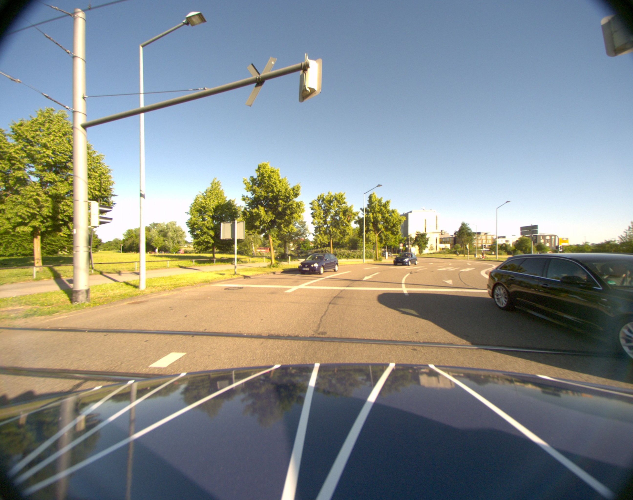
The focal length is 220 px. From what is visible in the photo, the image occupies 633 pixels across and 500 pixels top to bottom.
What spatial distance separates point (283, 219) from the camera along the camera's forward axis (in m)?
19.6

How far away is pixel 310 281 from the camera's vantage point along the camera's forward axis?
1227 cm

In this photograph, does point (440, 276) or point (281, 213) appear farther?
point (281, 213)

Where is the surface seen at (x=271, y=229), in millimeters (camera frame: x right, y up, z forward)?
(-4508, 2243, 21483)

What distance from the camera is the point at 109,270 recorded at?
52.6 ft

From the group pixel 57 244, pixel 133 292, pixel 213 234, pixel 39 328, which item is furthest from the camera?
pixel 57 244

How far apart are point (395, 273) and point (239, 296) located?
1438 centimetres

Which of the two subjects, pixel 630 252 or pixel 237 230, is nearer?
pixel 237 230

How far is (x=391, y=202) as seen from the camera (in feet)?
106

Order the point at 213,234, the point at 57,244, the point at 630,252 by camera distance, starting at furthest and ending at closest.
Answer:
the point at 630,252 → the point at 57,244 → the point at 213,234

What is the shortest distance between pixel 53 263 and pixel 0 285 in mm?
13885

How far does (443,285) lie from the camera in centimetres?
1152

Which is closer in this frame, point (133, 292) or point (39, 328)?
point (39, 328)

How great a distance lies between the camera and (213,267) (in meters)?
20.6

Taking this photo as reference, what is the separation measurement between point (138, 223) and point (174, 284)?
11.3ft

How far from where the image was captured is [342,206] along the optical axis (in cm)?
2756

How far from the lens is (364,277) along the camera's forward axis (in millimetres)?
15753

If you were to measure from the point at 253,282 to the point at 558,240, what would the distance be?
60.0 meters

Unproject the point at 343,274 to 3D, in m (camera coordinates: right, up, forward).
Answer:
(2.10, -1.80, 18.30)

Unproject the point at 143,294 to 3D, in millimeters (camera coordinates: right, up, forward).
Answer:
(-6735, -1604, 8589)

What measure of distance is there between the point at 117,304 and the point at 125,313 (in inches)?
46.5

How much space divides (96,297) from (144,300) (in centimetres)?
204

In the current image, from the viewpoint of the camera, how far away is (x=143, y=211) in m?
8.76
